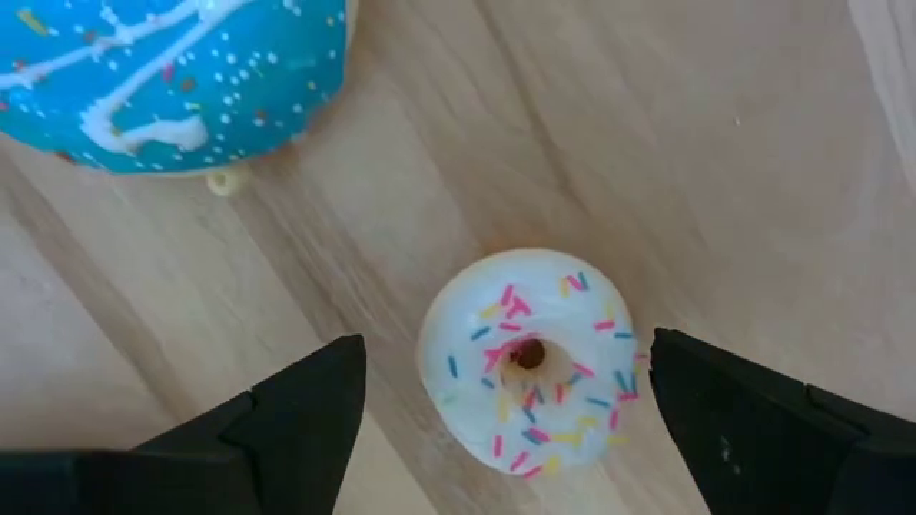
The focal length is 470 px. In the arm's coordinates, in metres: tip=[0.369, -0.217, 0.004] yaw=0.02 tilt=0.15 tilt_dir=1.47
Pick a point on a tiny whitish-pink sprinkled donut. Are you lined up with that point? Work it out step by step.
Tiny whitish-pink sprinkled donut: pixel (528, 364)
Going straight down, the gripper lands at: (504, 342)
Error right in the picture ≈ 0.006 m
Error up in the picture ≈ -0.006 m
Picture right, in the arm's axes = (cos(yaw), sin(yaw)) = (cos(0.02), sin(0.02)) = (1.000, 0.020)
Picture up, in the arm's axes = (-sin(yaw), cos(yaw)) = (-0.020, 1.000)
Move = error right * picture right + error up * picture up = 0.006 * (1.000, 0.020) + (-0.006) * (-0.020, 1.000) = (0.006, -0.006) m
New position = tip + move = (0.369, -0.217) + (0.006, -0.006) = (0.375, -0.223) m
Distance to move = sqrt(0.006^2 + (-0.006)^2) = 0.008 m
Lined up (within 0.02 m)? 0.008 < 0.02, so yes
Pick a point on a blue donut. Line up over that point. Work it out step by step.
Blue donut: pixel (171, 72)
Going straight down, the gripper lands at: (504, 342)
Error right in the picture ≈ -0.058 m
Error up in the picture ≈ 0.056 m
Picture right, in the arm's axes = (cos(yaw), sin(yaw)) = (cos(0.02), sin(0.02)) = (1.000, 0.020)
Picture up, in the arm's axes = (-sin(yaw), cos(yaw)) = (-0.020, 1.000)
Move = error right * picture right + error up * picture up = -0.058 * (1.000, 0.020) + 0.056 * (-0.020, 1.000) = (-0.059, 0.055) m
New position = tip + move = (0.369, -0.217) + (-0.059, 0.055) = (0.310, -0.162) m
Distance to move = sqrt((-0.059)^2 + 0.055^2) = 0.081 m
Lined up already (within 0.02 m)? 0.081 >= 0.02, so no
